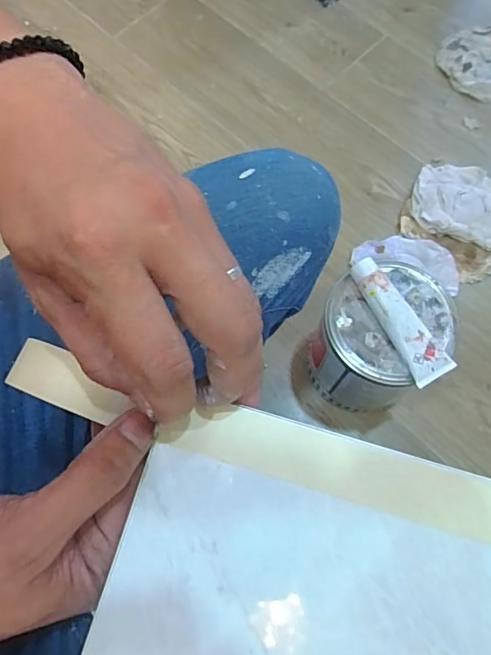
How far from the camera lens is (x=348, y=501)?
20.6cm

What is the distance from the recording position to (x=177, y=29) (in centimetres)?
101.6

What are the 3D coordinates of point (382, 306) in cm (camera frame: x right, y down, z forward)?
(16.1, -2.4, 57.3)

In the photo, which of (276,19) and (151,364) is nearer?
(151,364)

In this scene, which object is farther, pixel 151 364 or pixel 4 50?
pixel 4 50

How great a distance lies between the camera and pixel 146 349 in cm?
16.5

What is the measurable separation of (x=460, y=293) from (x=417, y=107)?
38.9 centimetres

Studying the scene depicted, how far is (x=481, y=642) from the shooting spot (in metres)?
0.19

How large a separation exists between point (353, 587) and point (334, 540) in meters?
0.02

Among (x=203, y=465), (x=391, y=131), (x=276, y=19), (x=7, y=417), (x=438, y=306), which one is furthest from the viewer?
(x=276, y=19)

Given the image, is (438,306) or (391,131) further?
(391,131)

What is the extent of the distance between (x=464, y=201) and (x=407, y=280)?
1.125 feet

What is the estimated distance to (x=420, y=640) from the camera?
189 millimetres

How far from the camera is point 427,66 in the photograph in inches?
38.31

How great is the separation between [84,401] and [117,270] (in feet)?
0.29

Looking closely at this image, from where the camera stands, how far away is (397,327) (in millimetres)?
568

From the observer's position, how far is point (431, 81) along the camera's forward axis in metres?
0.96

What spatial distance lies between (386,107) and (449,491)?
905 mm

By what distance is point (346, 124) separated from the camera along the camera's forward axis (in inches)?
36.81

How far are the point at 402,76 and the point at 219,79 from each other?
36.4cm

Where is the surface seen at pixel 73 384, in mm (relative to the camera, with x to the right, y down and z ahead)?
(-79, 26, 223)

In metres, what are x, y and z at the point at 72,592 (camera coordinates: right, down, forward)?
(-0.071, 0.108, 0.199)

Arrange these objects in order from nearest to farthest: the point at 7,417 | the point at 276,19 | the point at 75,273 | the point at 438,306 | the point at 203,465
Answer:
the point at 75,273
the point at 203,465
the point at 7,417
the point at 438,306
the point at 276,19
